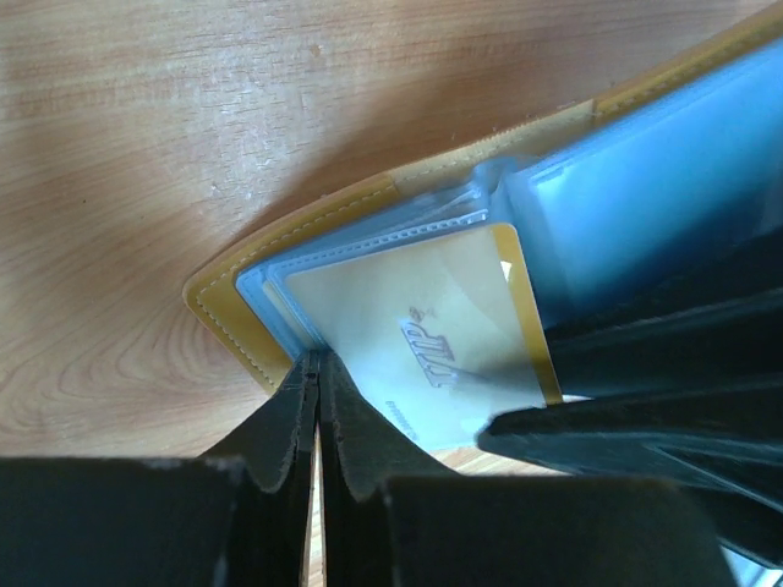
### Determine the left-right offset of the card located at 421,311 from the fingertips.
2.4 cm to the right

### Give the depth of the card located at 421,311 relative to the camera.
12.0 cm

